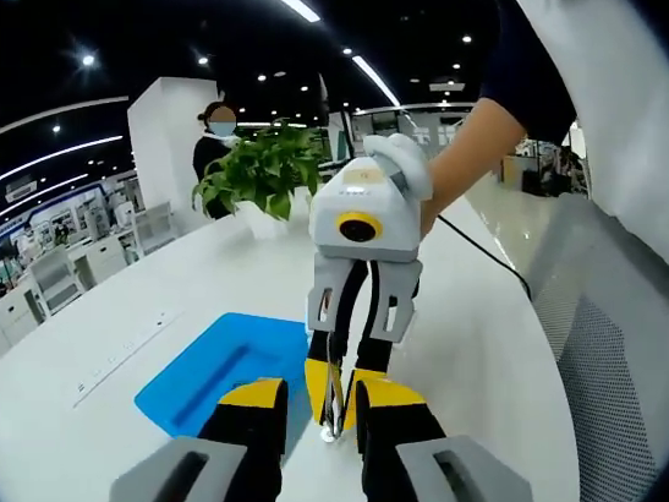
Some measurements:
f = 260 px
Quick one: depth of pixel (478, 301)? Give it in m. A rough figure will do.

0.32 meters

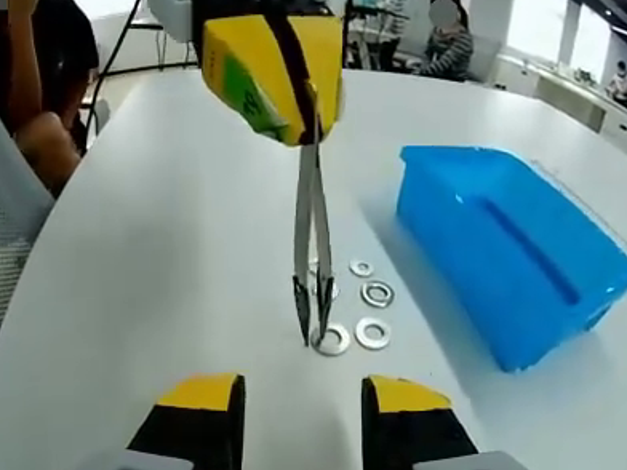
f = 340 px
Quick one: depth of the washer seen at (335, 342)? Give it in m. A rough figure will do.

0.16 meters

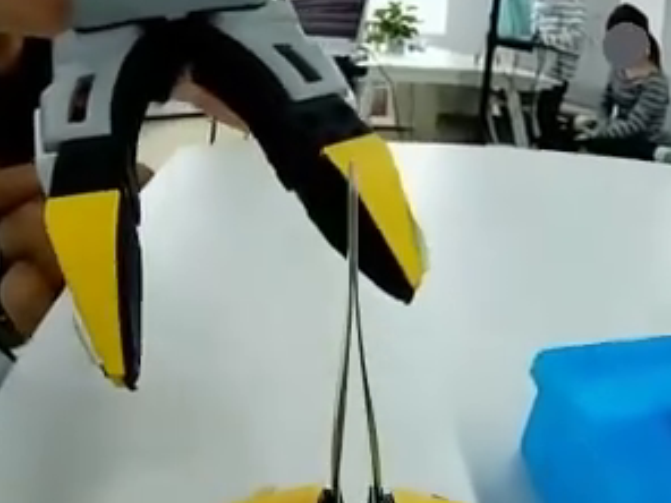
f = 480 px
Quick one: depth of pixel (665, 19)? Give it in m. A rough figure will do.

2.80 meters

